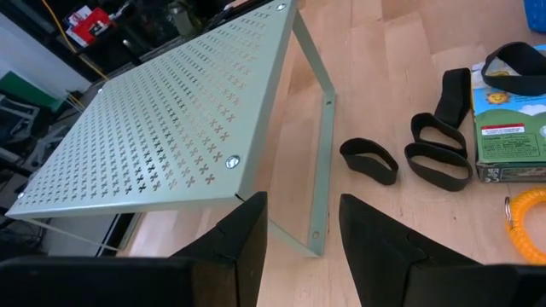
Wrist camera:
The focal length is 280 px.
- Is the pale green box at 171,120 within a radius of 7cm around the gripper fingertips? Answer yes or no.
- No.
